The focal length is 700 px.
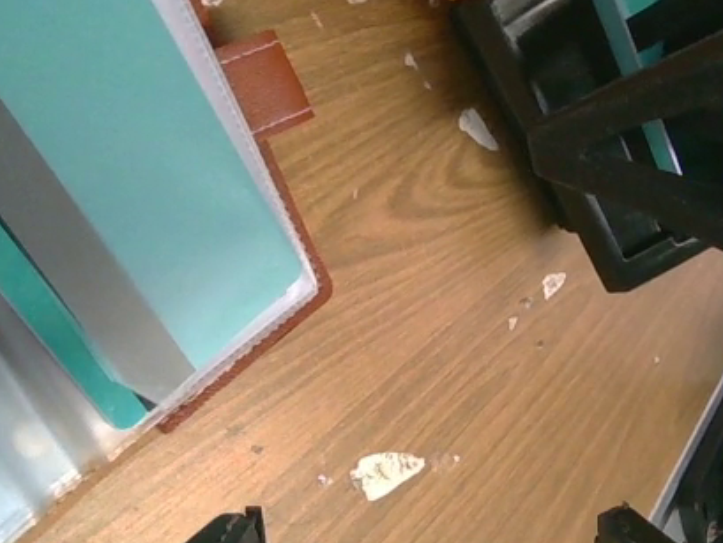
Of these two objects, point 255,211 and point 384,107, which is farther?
point 384,107

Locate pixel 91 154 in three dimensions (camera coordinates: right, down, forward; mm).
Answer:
(-49, -21, 131)

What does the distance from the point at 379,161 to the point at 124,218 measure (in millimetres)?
87

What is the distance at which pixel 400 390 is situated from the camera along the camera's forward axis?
204 millimetres

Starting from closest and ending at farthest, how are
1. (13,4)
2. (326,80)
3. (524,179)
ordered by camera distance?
(13,4), (326,80), (524,179)

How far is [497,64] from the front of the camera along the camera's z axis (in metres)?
0.20

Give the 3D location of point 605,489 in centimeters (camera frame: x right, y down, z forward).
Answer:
(10.7, 9.5, 29.1)

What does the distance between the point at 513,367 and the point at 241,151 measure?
137 mm

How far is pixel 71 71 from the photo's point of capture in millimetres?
128

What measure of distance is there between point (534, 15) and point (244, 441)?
140 mm

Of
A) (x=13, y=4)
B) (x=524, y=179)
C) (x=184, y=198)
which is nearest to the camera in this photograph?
(x=13, y=4)

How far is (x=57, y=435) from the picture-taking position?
0.422 ft

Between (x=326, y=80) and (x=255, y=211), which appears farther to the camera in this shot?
(x=326, y=80)

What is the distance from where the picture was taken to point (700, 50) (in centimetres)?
15.5

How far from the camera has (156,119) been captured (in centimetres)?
13.9

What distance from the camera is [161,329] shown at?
0.14m

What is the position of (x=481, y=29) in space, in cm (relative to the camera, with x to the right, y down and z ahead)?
(3.4, -6.8, 19.6)

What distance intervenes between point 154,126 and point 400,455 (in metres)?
0.12

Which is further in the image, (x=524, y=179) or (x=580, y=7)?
(x=524, y=179)

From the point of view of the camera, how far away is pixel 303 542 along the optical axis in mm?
176

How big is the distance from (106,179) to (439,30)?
0.13 metres

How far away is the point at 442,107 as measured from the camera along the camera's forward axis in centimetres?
22.5
